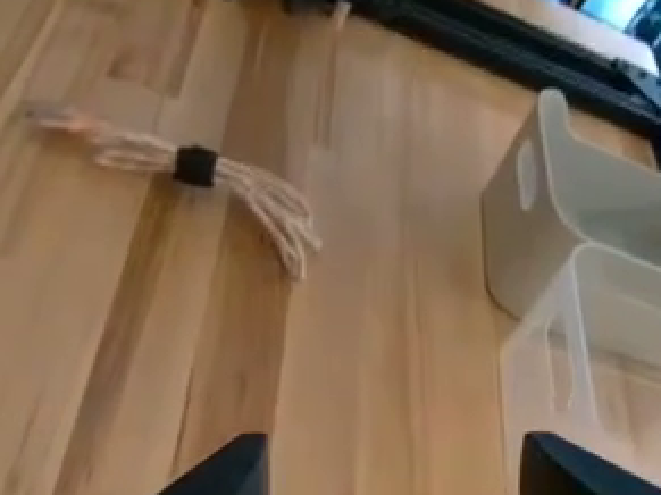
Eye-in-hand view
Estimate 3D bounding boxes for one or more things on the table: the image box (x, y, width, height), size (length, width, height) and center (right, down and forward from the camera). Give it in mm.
beige rope bundle: [25, 104, 295, 175]; [174, 51, 22]; [-80, -50, 421] mm

